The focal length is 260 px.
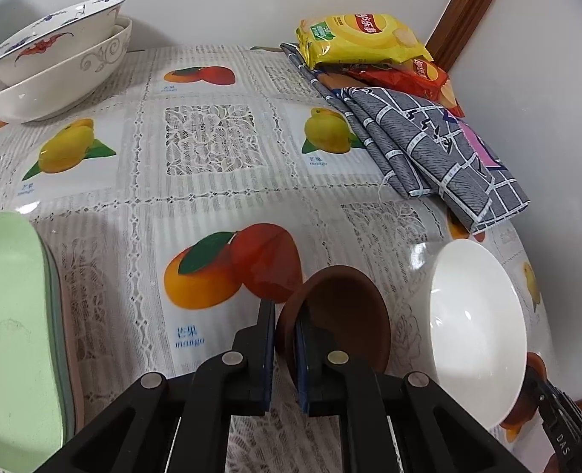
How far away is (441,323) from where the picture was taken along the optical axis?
0.573 feet

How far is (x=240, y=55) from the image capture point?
0.979ft

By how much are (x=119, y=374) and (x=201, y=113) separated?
8.43 inches

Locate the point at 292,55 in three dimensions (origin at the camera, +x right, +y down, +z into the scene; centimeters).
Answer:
(0.4, -26.9, 32.2)

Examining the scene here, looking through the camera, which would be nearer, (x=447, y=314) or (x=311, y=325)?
(x=311, y=325)

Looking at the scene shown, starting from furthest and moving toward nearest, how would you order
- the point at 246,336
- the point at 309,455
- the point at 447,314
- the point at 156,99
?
the point at 156,99
the point at 447,314
the point at 309,455
the point at 246,336

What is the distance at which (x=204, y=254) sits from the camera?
149mm

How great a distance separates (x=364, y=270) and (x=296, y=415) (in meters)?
0.11

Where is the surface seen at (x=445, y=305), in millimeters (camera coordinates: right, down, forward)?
(121, 53, 174)

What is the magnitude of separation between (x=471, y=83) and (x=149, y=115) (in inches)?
23.58

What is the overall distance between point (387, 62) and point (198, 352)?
0.38 metres

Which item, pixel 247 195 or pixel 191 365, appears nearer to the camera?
pixel 191 365

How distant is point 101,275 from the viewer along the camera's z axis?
0.12 m

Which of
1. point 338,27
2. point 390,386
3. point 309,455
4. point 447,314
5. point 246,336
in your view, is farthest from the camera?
point 338,27

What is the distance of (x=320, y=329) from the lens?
0.09m

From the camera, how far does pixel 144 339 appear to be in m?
0.12

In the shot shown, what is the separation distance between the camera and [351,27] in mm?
267

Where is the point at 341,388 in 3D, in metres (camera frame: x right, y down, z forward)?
(0.015, 0.045, 0.067)

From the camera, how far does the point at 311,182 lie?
205 mm

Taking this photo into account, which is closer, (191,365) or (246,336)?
(246,336)

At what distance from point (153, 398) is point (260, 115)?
23.8 cm

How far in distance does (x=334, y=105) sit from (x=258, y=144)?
0.401ft

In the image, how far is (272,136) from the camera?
0.22 m
